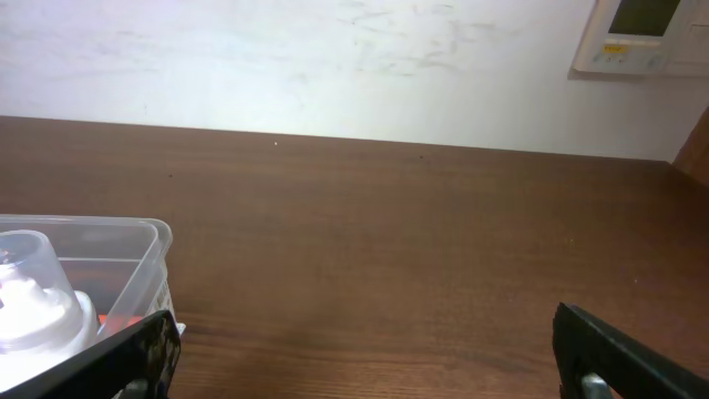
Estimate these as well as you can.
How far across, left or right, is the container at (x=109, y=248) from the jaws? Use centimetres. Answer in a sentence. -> Centering the tool tip on the container at (x=109, y=248) calls for a sideways translation of 16.8 centimetres left.
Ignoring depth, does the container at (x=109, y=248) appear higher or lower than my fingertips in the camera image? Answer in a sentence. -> In the camera image, the container at (x=109, y=248) appears higher than the fingertips.
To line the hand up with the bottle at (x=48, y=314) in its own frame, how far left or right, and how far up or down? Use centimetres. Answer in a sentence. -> The sideways and vertical offset from the gripper's axis to the bottle at (x=48, y=314) is 13.0 centimetres left and 3.7 centimetres down.
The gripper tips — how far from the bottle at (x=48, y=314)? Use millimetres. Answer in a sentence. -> Measured at the fingertips, my distance to the bottle at (x=48, y=314) is 143 millimetres.
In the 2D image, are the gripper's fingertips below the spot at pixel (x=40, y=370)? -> No.
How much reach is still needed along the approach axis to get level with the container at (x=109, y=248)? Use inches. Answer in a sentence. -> Looking down the gripper's axis, the fingertips are behind the container at (x=109, y=248) by 5.4 inches.
